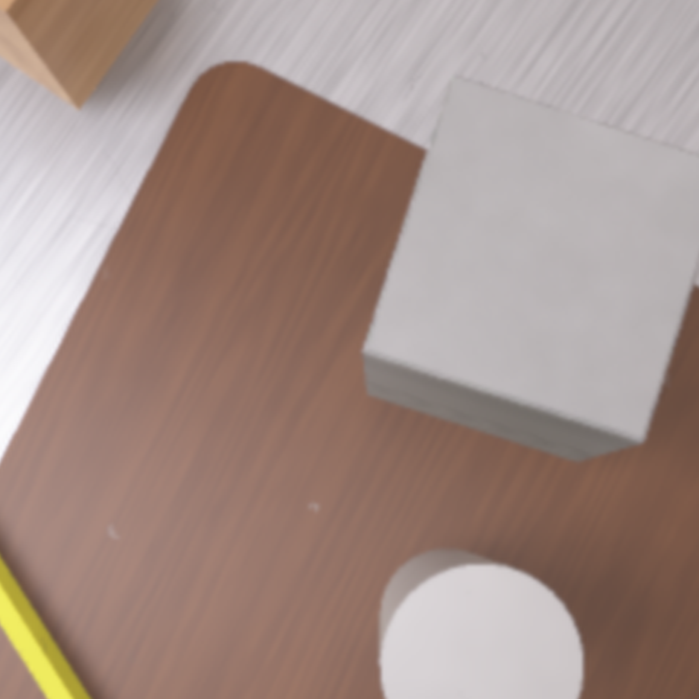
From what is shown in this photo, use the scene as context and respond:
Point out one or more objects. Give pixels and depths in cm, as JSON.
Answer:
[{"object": "block", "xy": [540, 275], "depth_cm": 14.0}, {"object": "pencil", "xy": [10, 607], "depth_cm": 17.2}, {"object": "cylinder", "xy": [476, 659], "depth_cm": 11.4}]

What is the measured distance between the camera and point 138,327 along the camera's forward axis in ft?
0.62

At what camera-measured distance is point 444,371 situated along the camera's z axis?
0.14 meters

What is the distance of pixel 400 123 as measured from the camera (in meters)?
0.20

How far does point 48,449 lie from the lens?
0.19 metres

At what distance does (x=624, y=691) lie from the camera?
170 mm
